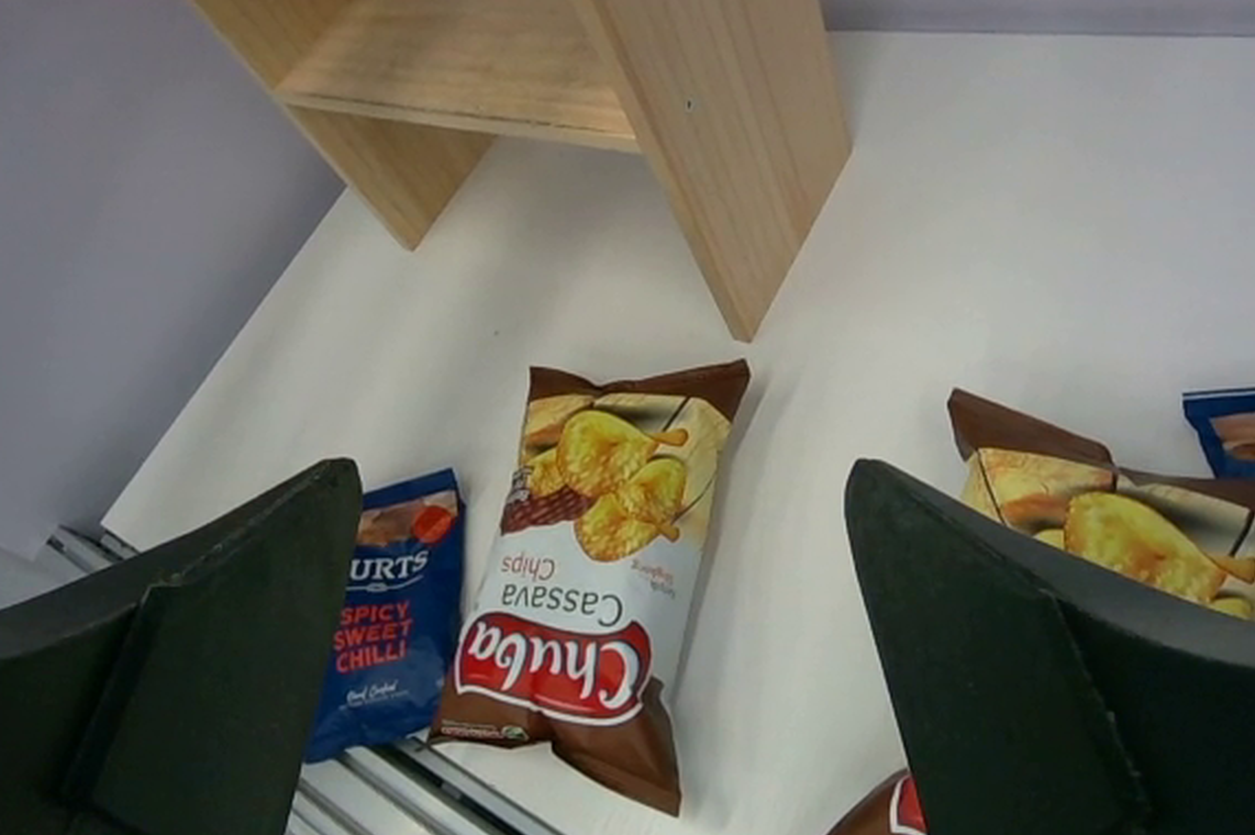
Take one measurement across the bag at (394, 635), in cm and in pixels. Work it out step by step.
Real size ≈ 19.3 cm
Edges: (370, 744), (431, 476)
Apparent size = √((431 − 370)² + (744 − 476)²) = 275 px
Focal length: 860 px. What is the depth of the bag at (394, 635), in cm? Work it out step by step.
Distance from the camera = focal length × real size ÷ apparent size = 860 × 19.3 ÷ 275 = 60.4 cm
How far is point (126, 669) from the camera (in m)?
0.079
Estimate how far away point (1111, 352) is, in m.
0.546
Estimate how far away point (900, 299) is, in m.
0.627
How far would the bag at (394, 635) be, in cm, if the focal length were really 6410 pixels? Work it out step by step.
Distance from the camera = focal length × real size ÷ apparent size = 6410 × 19.3 ÷ 275 = 449.9 cm
